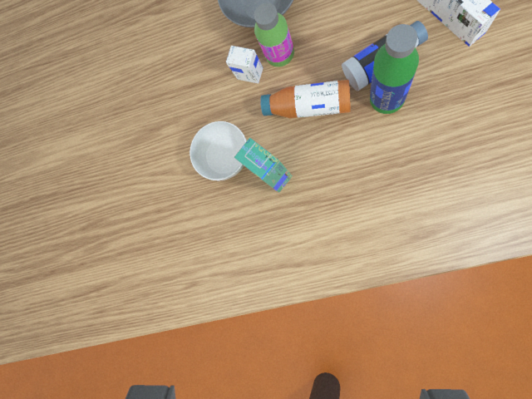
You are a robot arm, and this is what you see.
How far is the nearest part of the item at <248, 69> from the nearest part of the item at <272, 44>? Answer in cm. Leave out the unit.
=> 1.2
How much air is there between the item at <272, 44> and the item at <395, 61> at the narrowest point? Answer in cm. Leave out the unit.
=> 13.0
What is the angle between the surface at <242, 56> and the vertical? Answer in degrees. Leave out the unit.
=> 90
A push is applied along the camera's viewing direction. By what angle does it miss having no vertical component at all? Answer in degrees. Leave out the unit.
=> 75
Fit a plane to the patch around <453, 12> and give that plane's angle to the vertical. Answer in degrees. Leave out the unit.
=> 0
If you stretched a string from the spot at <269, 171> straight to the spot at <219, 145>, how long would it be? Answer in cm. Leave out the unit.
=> 15.7
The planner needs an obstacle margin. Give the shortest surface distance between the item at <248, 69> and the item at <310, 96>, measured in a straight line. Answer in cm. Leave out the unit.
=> 3.2
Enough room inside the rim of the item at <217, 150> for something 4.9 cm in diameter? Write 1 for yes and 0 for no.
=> 1
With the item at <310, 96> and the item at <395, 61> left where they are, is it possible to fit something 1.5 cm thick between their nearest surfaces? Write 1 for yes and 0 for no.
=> 1
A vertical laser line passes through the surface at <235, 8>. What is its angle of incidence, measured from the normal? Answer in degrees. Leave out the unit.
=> 41
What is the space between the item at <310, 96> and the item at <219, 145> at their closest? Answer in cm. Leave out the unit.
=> 4.0
